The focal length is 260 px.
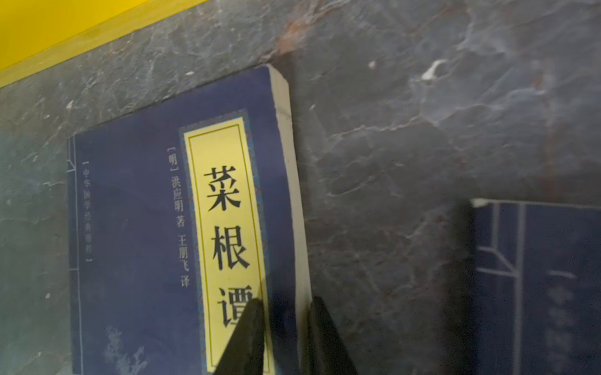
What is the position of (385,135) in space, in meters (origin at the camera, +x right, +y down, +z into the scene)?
(0.030, -0.018, 0.093)

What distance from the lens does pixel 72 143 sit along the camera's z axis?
5.57 inches

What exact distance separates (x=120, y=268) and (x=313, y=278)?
0.313 feet

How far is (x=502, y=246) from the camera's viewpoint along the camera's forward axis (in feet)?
0.246

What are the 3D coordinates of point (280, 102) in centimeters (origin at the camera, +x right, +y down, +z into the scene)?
(-0.8, -3.2, 10.0)

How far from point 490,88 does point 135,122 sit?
5.81 inches

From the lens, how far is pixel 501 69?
0.267ft

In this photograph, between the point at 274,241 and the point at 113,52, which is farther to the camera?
the point at 113,52

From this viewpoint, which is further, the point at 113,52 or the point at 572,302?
the point at 113,52

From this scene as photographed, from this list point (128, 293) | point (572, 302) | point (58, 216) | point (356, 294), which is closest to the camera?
point (572, 302)

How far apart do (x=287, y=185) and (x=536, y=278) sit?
0.074 meters

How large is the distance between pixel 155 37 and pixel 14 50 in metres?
0.116

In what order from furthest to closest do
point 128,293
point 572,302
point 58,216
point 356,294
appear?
1. point 58,216
2. point 128,293
3. point 356,294
4. point 572,302

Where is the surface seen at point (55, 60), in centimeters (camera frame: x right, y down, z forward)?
(-15.9, -7.7, 15.5)

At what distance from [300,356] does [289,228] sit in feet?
0.135

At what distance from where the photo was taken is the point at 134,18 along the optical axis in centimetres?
12.7

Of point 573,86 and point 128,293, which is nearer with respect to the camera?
point 573,86

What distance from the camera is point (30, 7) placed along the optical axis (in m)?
0.150

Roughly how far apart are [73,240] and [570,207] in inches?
8.15

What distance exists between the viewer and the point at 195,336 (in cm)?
10.9

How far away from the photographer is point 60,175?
0.513 ft

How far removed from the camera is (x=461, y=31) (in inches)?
3.33

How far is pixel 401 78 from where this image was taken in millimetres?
91
